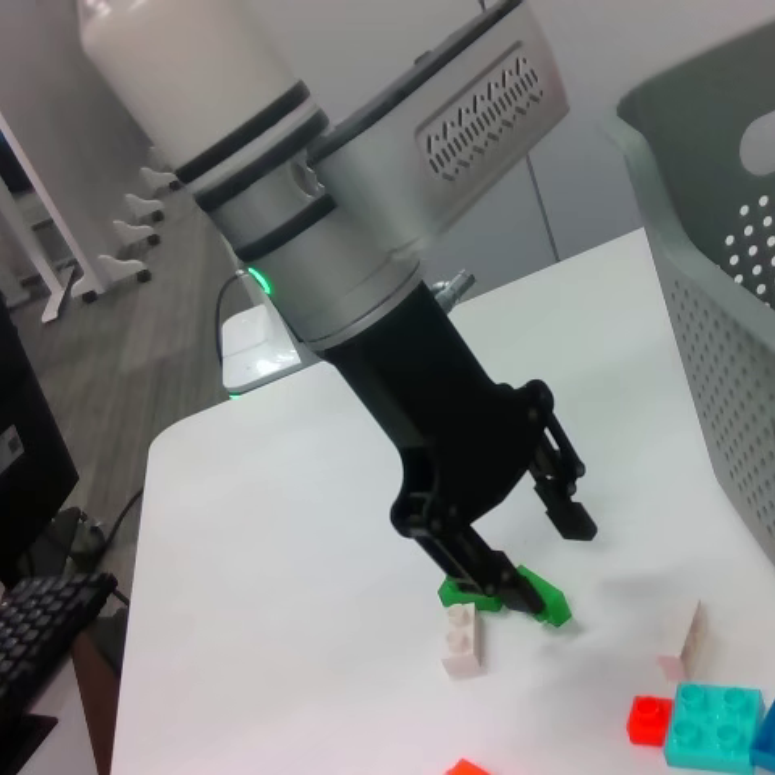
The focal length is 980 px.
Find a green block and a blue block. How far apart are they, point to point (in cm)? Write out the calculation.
Green block: at (554, 614), depth ≈ 42.7 cm
Blue block: at (716, 719), depth ≈ 36.2 cm
Gap across the image ≈ 5.7 cm
Depth gap = 42.7 - 36.2 = 6.5 cm
Straight-line distance = sqrt(gap across the image^2 + depth gap^2) = sqrt(5.7^2 + 6.5^2) = 8.6 cm
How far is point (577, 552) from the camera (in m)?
0.473
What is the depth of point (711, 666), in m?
0.394
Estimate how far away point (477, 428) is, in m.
0.353
